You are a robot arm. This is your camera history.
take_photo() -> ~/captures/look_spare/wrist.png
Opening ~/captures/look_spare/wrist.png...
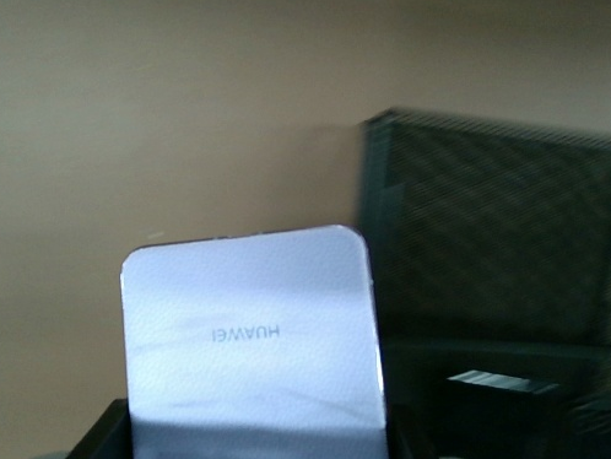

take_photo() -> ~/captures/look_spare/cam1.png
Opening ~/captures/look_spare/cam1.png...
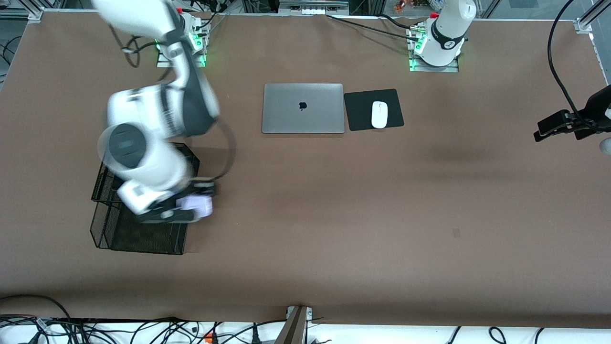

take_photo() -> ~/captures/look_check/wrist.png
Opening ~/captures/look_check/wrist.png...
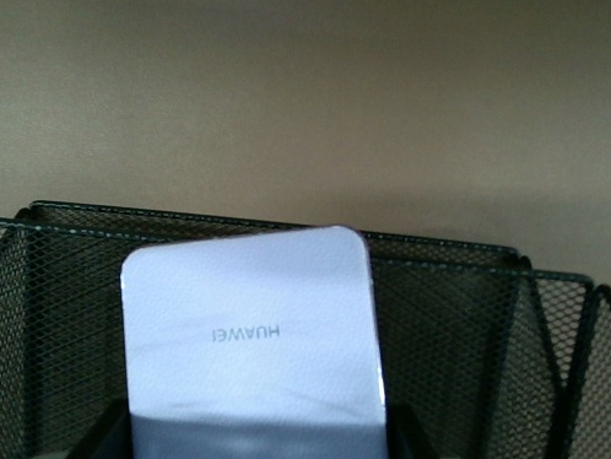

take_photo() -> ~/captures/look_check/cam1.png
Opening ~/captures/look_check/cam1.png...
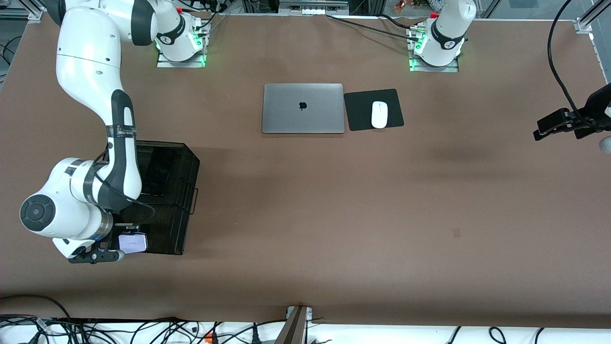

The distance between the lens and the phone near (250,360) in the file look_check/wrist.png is five inches.
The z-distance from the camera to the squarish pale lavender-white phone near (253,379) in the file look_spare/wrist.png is five inches.
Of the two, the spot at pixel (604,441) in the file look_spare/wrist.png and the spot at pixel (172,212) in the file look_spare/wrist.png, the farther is the spot at pixel (172,212) in the file look_spare/wrist.png.
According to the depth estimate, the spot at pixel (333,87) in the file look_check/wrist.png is nine inches from the camera.
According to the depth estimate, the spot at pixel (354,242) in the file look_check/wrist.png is five inches from the camera.
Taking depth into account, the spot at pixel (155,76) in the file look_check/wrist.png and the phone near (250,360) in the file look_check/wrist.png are six inches apart.
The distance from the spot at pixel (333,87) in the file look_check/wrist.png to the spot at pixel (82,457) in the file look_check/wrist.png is seven inches.
